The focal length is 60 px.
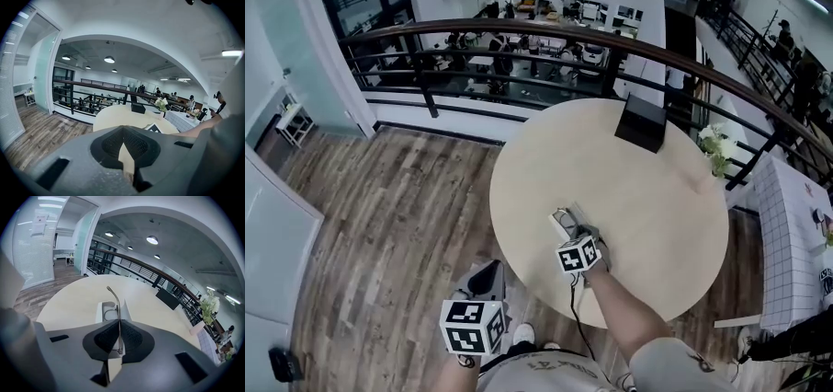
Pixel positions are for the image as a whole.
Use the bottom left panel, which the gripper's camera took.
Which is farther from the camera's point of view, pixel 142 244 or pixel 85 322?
pixel 142 244

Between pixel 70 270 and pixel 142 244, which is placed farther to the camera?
pixel 142 244

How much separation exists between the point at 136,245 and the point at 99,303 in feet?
22.521

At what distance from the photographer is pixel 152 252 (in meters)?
4.441

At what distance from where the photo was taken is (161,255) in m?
4.081

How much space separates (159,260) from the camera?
449.7 centimetres

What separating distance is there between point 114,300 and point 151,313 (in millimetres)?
187

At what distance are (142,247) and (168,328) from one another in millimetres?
6611

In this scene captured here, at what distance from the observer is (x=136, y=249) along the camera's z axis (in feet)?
16.671

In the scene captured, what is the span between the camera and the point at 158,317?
0.782 ft

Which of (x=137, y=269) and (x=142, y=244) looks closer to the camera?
(x=142, y=244)

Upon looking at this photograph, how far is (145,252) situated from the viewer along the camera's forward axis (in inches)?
186.03

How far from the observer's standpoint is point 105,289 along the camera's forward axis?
282 mm

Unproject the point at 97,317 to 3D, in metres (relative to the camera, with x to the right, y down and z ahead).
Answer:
(-0.068, 0.070, 0.145)

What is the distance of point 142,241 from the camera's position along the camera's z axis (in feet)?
14.020

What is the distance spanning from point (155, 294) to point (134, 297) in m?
0.289

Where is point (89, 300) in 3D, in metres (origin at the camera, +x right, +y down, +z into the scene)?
(-0.112, 0.031, 0.190)

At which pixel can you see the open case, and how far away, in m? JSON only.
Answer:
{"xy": [99, 310], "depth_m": 0.163}
